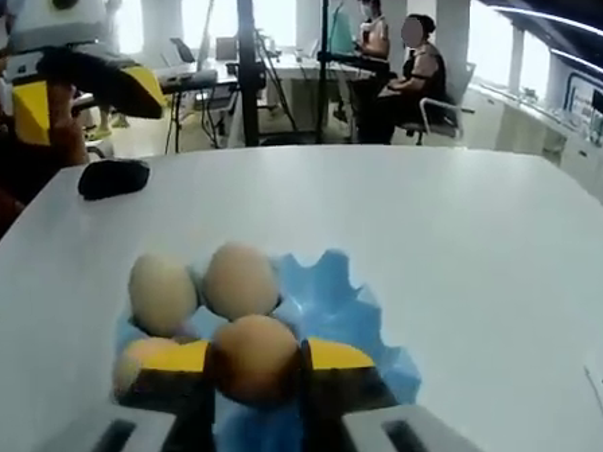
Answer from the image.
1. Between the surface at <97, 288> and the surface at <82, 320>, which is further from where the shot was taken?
the surface at <97, 288>
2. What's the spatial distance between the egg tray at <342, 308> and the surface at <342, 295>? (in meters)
roughly 0.010 meters
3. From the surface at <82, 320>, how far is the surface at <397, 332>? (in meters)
roughly 0.221 meters
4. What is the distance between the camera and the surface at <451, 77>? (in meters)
roughly 1.562 meters
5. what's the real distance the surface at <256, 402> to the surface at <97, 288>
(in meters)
roughly 0.163 meters
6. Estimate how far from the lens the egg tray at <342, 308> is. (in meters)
roughly 0.164 meters
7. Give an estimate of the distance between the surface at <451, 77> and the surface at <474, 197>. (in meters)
roughly 1.751 meters
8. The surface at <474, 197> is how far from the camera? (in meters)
roughly 0.349 meters
